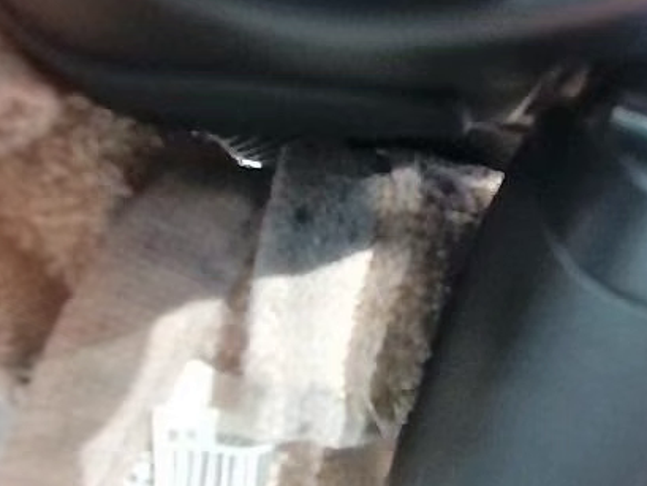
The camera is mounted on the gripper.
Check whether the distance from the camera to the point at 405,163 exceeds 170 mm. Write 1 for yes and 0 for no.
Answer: 0
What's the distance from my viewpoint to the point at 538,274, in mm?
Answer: Estimated at 49 mm.
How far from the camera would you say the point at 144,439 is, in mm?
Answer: Roughly 68 mm from the viewpoint.
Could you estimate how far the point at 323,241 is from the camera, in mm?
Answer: Approximately 64 mm.
